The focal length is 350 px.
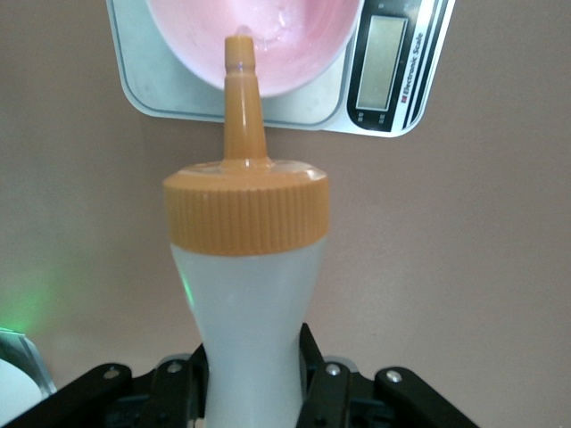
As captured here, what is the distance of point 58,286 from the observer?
39.1 cm

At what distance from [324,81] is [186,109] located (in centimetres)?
9.2

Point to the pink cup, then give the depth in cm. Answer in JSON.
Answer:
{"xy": [294, 45], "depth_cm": 20.4}

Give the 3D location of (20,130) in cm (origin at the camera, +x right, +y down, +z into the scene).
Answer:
(-22.7, -7.2, 29.0)

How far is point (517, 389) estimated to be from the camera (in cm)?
39.7

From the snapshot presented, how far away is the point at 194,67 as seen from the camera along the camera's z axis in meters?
0.185

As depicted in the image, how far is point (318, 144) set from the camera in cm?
26.9

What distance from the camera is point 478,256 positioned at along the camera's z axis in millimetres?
307

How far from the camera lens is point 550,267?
1.001ft

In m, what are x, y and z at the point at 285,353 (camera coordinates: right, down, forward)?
(-0.001, 0.042, 0.104)

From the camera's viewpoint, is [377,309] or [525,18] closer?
[525,18]

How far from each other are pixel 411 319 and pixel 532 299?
0.112 m

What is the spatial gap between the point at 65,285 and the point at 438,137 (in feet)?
1.350

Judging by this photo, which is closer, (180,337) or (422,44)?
(422,44)

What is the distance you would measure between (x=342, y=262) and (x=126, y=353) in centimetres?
31.7

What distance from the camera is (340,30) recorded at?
194 mm

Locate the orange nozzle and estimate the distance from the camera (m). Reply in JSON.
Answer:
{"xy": [241, 90], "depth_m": 0.109}

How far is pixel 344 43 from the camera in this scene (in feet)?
0.642
